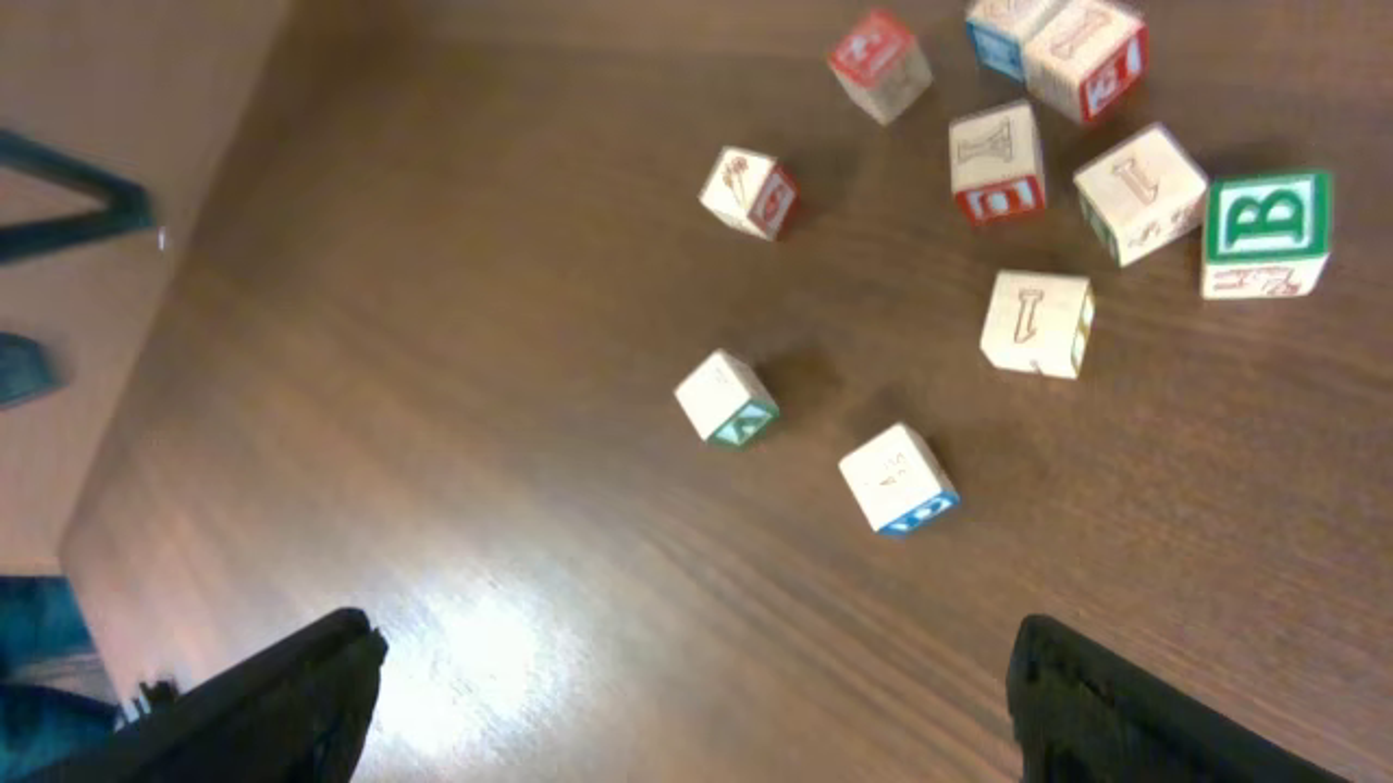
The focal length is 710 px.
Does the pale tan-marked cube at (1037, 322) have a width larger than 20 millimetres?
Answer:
Yes.
